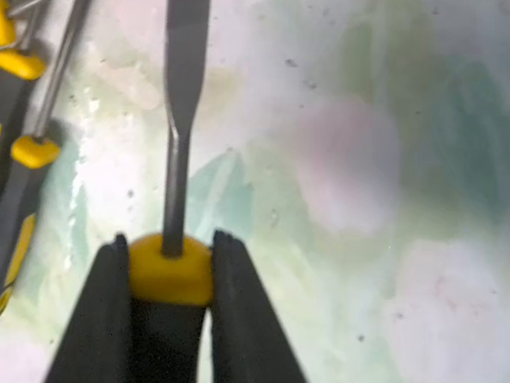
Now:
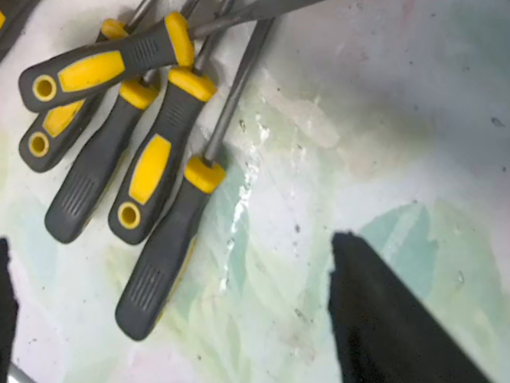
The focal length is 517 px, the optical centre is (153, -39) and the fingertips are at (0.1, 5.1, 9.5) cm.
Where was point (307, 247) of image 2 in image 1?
[140, 210]
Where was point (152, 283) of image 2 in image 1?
out of view
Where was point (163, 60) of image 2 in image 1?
out of view
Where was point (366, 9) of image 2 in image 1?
out of view
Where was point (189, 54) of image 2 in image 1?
[7, 33]
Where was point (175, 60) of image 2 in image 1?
out of view
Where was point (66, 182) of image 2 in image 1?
out of view
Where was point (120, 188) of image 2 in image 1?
out of view
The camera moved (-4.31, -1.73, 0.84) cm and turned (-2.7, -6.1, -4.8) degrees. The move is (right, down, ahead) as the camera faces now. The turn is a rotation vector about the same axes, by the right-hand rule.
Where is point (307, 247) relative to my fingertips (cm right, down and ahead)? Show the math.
In image 1: (140, 210)
Lens distortion: small
Corrected for the turn = (140, 210) rotated by (2.7, 6.1, 4.8) degrees = (175, 181)
Shift in x = 175 - 307 = -132 px
Pixels from centre = 175 - 153 = 22 px
Depth = (focal length × move right - pixels from centre × move ahead) / shift = (517 × (-4.31) - 22 × 0.84) / (-132) = (-2228.27 - 18.48) / (-132) = -2246.75 / (-132) = 17.0 cm
Right of the camera ≈ 5.1 cm
Down from the camera ≈ 8.8 cm
From the fingertips = (right, down, depth) - fingertips = (5.1, 8.8, 17.0) - (0.1, 5.1, 9.5) = (5.0, 3.7, 7.5) cm
Would closing now pinch that exact spot? no
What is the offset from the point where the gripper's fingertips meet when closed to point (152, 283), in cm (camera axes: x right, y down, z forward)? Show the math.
In image 1: out of view, so can't triangulate
Depth by eye ≈ 17.1 cm
Right of the camera ≈ 0.0 cm
Down from the camera ≈ 9.9 cm
From the fingertips = (right, down, depth) - fingertips = (0.0, 9.9, 17.1) - (0.1, 5.1, 9.5) = (-0.1, 4.8, 7.6) cm
Would closing now pinch that exact spot? no
